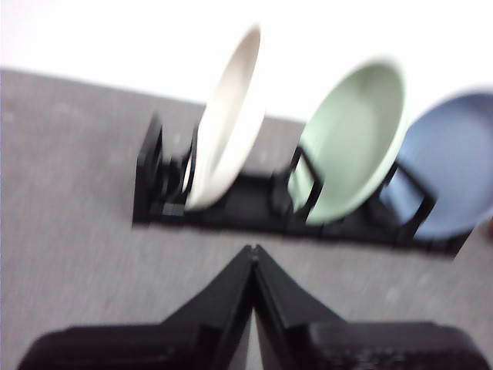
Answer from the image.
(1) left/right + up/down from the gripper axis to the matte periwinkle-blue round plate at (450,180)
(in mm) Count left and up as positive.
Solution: -260, -86
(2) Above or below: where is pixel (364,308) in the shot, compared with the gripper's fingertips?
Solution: below
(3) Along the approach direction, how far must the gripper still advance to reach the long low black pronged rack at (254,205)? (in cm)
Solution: 30.9
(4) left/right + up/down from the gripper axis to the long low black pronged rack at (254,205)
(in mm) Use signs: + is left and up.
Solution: -2, -111
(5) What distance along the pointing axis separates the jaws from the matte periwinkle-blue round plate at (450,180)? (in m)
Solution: 0.333
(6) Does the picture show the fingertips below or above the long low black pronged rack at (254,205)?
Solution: below
